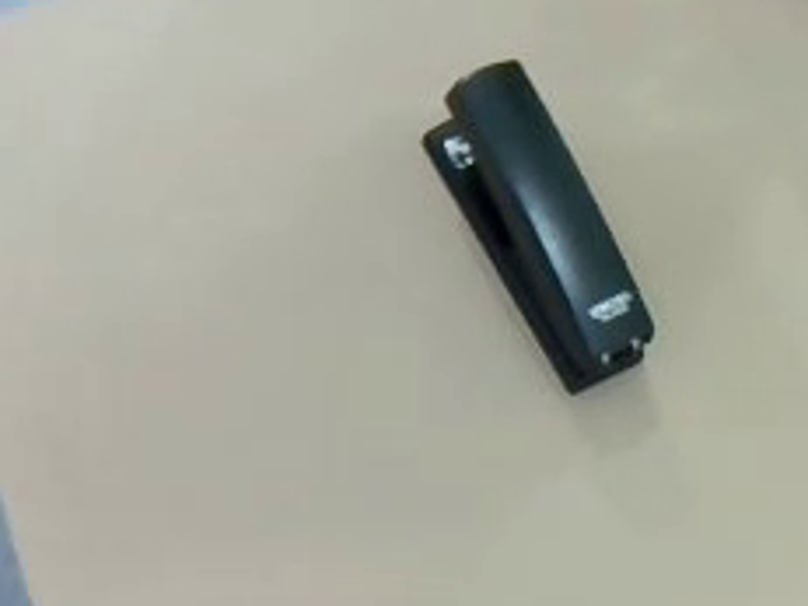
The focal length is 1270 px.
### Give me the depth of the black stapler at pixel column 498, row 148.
That's 0.436 m.

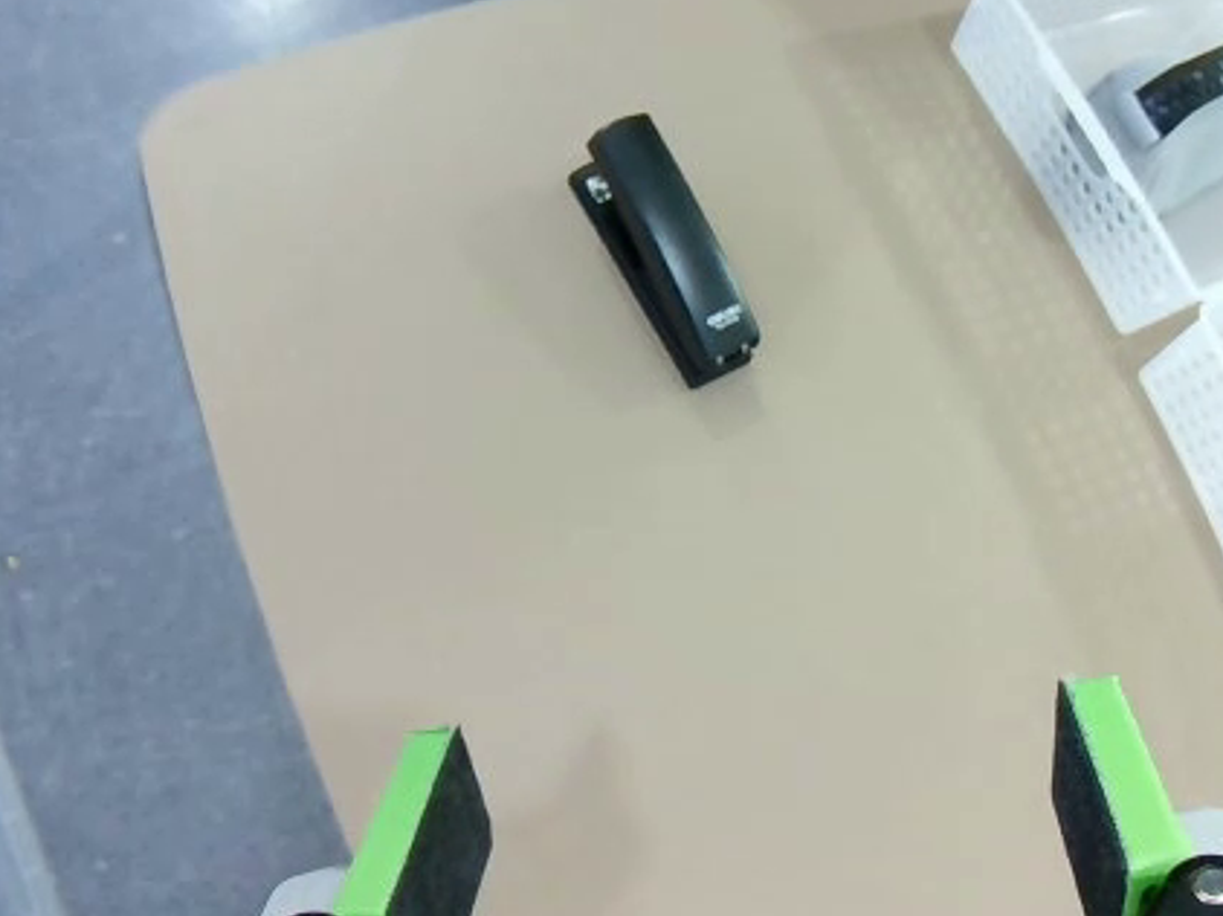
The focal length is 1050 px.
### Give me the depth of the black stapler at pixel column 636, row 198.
That's 0.436 m.

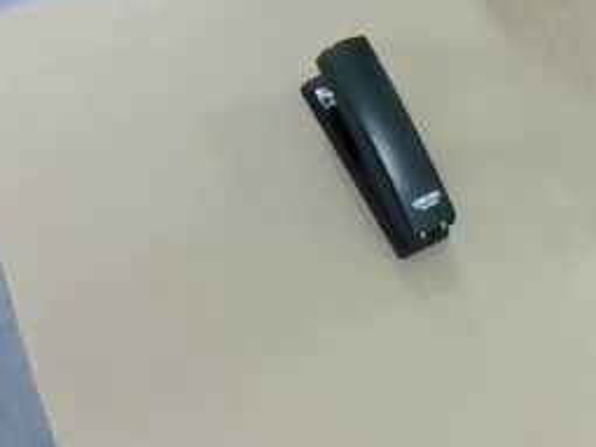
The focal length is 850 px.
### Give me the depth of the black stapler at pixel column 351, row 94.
That's 0.436 m.

